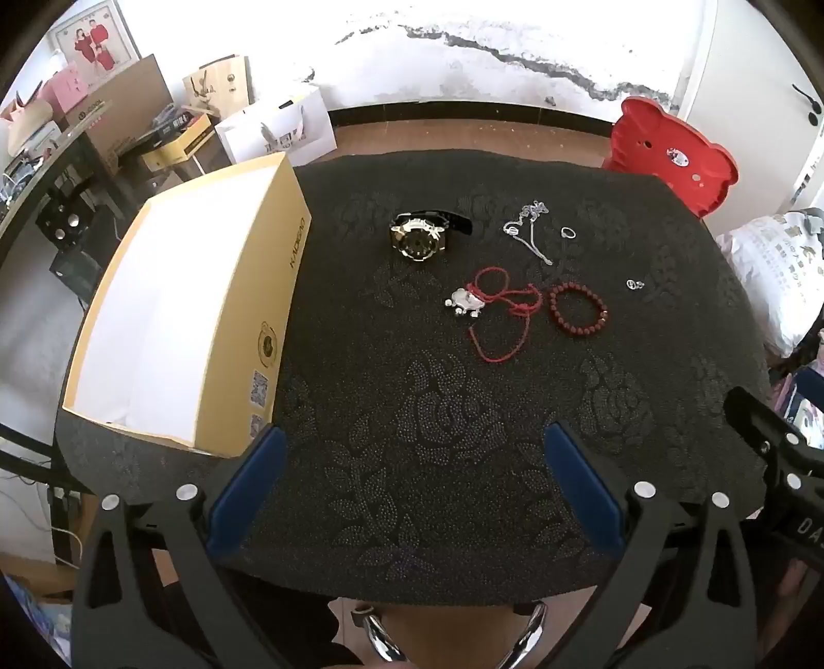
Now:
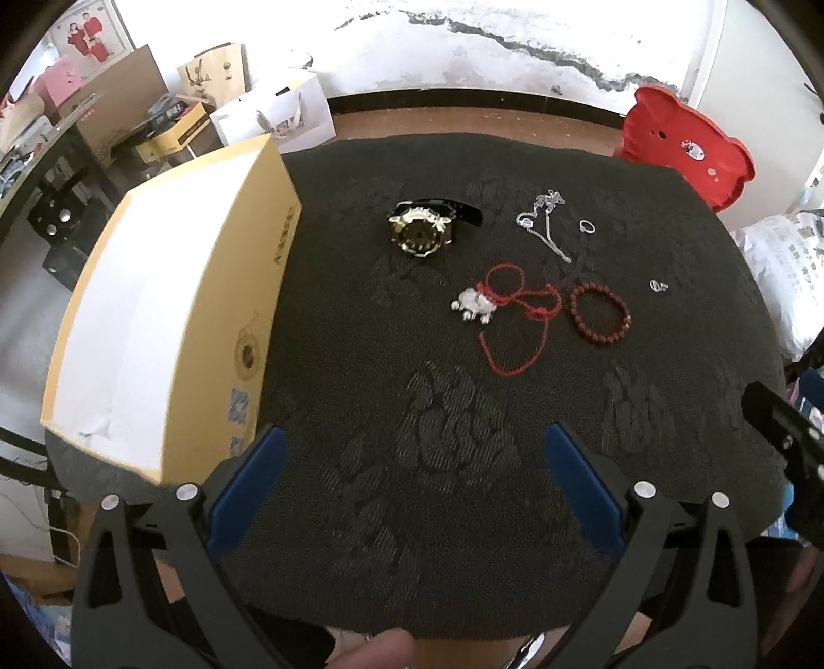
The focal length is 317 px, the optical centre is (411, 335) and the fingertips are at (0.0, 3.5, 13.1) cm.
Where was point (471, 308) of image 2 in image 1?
[462, 305]
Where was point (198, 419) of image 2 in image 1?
[227, 396]
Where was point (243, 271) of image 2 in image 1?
[264, 273]
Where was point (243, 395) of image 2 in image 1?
[263, 380]
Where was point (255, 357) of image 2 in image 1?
[274, 348]
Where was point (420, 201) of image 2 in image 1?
[417, 213]
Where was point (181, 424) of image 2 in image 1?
[212, 400]
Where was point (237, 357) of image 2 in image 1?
[259, 345]
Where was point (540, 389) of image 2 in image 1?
[523, 374]
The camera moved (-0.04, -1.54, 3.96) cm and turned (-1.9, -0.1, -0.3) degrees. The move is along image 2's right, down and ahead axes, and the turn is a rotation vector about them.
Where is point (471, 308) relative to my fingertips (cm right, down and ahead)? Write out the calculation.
Same point in image 1: (462, 305)
Lens distortion: small
Without the rotation = (462, 305) rotated by (1.9, 0.1, 0.3) degrees = (463, 295)
Parallax in y = 295 - 308 = -13 px
Pixels from centre = 295 - 335 = -40 px
Depth = (focal length * move down - pixels from centre * move ahead) / parallax = (317 * (-1.54) - (-40) * 3.96) / (-13) = (-488.18 - (-158.4)) / (-13) = -329.78 / (-13) = 25.4 cm
Right of the camera = (x - centre x) * depth / focal length = (471 - 411) * 25.4 / 317 = 4.8 cm
Down from the camera = (y - centre y) * depth / focal length = (308 - 335) * 25.4 / 317 = -2.2 cm
Offset = (right, down, depth) - fingertips = (4.8, -2.2, 25.4) - (0.0, 3.5, 13.1) = (4.8, -5.7, 12.3) cm
Between the fingers? no
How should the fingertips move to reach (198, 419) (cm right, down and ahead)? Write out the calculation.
Same point in image 1: (227, 396)
Lens distortion: too large to triangulate
Depth by eye ~ 15.9 cm
Right of the camera ~ -13.3 cm
Down from the camera ~ 5.2 cm
Offset = (right, down, depth) - fingertips = (-13.3, 5.2, 15.9) - (0.0, 3.5, 13.1) = (-13.3, 1.7, 2.8) cm
Between the fingers? no
